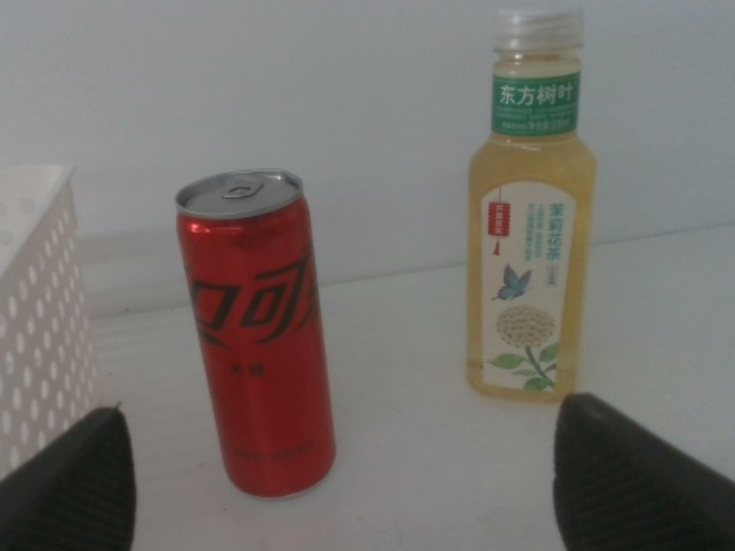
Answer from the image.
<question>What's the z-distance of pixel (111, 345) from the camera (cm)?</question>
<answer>49.0 centimeters</answer>
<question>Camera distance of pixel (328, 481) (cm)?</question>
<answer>35.5 centimeters</answer>
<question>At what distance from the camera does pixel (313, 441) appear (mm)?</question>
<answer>322 millimeters</answer>
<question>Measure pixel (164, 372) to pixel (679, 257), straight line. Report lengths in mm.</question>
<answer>415 millimeters</answer>
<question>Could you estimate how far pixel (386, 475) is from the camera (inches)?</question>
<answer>14.1 inches</answer>
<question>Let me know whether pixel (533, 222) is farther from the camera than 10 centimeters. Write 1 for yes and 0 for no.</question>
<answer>1</answer>
